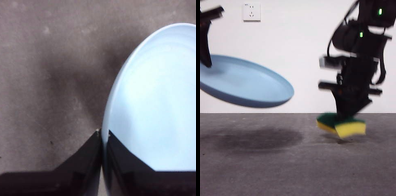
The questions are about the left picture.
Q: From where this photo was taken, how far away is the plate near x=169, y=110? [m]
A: Close to 0.181 m.
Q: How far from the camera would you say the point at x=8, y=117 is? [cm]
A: The point at x=8, y=117 sits about 28.6 cm away.
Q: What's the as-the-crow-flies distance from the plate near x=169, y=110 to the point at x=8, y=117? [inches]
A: 9.1 in
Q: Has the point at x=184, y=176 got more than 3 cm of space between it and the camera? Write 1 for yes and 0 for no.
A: 1
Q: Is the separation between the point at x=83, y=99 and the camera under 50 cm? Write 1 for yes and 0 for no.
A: 1
